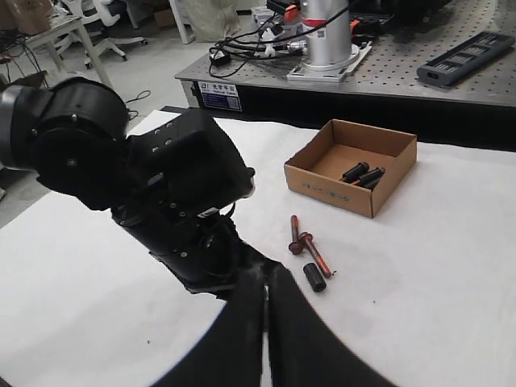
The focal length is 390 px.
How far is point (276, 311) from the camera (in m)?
0.087
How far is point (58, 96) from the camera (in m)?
0.288
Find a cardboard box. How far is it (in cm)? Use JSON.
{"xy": [343, 144], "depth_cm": 69.9}
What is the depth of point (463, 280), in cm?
45.1
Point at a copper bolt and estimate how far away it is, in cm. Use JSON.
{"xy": [305, 237], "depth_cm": 53.5}
